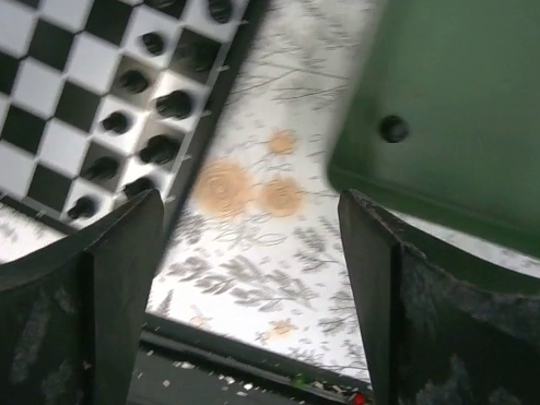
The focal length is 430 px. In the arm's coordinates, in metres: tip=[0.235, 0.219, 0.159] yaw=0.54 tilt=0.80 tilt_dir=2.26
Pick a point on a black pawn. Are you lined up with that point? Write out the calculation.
Black pawn: at (220, 6)
Where the gripper would land if lowered straight down: (285, 158)
Gap right in the image ≈ -0.038 m
Gap up in the image ≈ 0.098 m
Image right, in the arm's axes = (cos(yaw), sin(yaw)) = (cos(0.54), sin(0.54)) = (0.858, 0.514)
Image up, in the arm's axes = (-sin(yaw), cos(yaw)) = (-0.514, 0.858)
Move = gap right × image right + gap up × image up = -0.038 × (0.858, 0.514) + 0.098 × (-0.514, 0.858) = (-0.083, 0.065) m
New position = tip + move = (0.235, 0.219) + (-0.083, 0.065) = (0.152, 0.284) m
Length of the move = √((-0.083)² + 0.065²) = 0.105 m
Lined up (within 0.02 m)? 0.105 ≥ 0.02, so no
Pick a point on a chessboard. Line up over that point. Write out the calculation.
Chessboard: at (81, 16)
Where the gripper would land if lowered straight down: (285, 158)
Gap right in the image ≈ -0.132 m
Gap up in the image ≈ 0.097 m
Image right, in the arm's axes = (cos(yaw), sin(yaw)) = (cos(0.54), sin(0.54)) = (0.858, 0.514)
Image up, in the arm's axes = (-sin(yaw), cos(yaw)) = (-0.514, 0.858)
Move = gap right × image right + gap up × image up = -0.132 × (0.858, 0.514) + 0.097 × (-0.514, 0.858) = (-0.163, 0.015) m
New position = tip + move = (0.235, 0.219) + (-0.163, 0.015) = (0.072, 0.234) m
Length of the move = √((-0.163)² + 0.015²) = 0.164 m
Already lined up (within 0.02 m)? 0.164 ≥ 0.02, so no
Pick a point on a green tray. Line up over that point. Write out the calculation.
Green tray: at (468, 134)
Where the gripper would land if lowered straight down: (285, 158)
Gap right in the image ≈ 0.119 m
Gap up in the image ≈ 0.016 m
Image right, in the arm's axes = (cos(yaw), sin(yaw)) = (cos(0.54), sin(0.54)) = (0.858, 0.514)
Image up, in the arm's axes = (-sin(yaw), cos(yaw)) = (-0.514, 0.858)
Move = gap right × image right + gap up × image up = 0.119 × (0.858, 0.514) + 0.016 × (-0.514, 0.858) = (0.094, 0.075) m
New position = tip + move = (0.235, 0.219) + (0.094, 0.075) = (0.329, 0.294) m
Length of the move = √(0.094² + 0.075²) = 0.120 m
Already lined up (within 0.02 m)? 0.120 ≥ 0.02, so no
